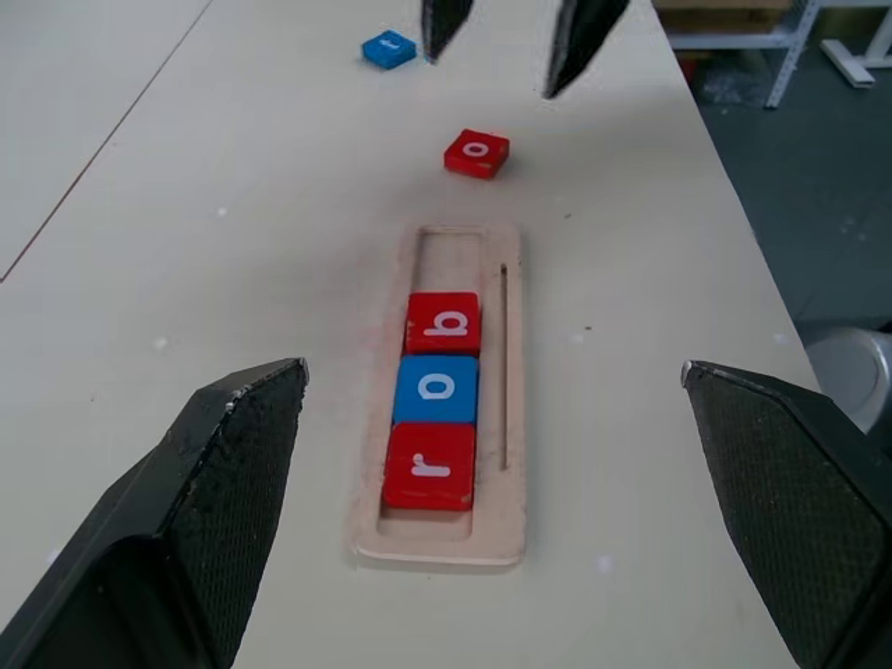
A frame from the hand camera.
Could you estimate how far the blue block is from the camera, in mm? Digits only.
381
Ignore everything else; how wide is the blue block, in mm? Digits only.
34
